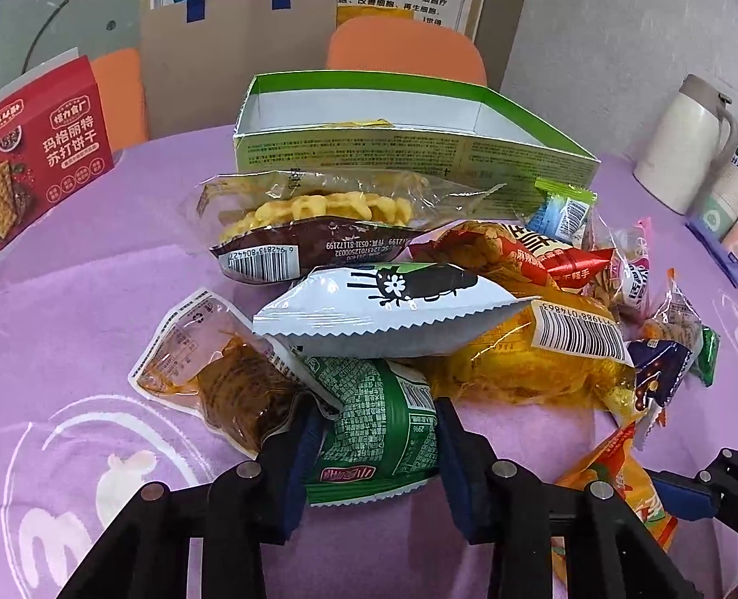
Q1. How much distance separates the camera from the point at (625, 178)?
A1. 16.4 in

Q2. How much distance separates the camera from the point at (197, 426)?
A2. 4.8 in

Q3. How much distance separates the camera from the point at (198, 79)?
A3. 20.6 in

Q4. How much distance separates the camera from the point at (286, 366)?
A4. 4.1 in

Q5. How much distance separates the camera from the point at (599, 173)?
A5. 15.4 in

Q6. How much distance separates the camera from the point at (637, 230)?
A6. 6.8 in

